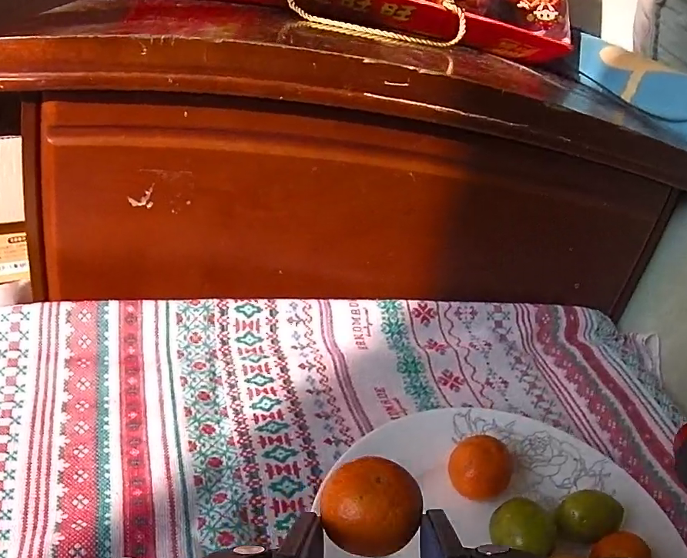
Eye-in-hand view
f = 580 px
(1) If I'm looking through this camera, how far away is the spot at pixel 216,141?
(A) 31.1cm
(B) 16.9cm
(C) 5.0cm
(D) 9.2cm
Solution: (A)
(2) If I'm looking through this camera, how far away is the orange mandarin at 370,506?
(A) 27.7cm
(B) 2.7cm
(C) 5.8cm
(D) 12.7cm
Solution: (D)
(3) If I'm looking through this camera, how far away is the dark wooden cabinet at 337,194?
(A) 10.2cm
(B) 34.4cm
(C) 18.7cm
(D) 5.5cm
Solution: (B)
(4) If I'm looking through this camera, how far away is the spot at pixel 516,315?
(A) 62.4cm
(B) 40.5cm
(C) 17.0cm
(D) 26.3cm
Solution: (B)
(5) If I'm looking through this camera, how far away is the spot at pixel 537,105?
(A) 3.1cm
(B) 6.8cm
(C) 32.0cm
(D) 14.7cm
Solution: (C)
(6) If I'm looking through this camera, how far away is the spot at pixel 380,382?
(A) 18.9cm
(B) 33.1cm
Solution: (B)
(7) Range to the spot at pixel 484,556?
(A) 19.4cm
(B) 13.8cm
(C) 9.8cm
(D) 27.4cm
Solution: (C)
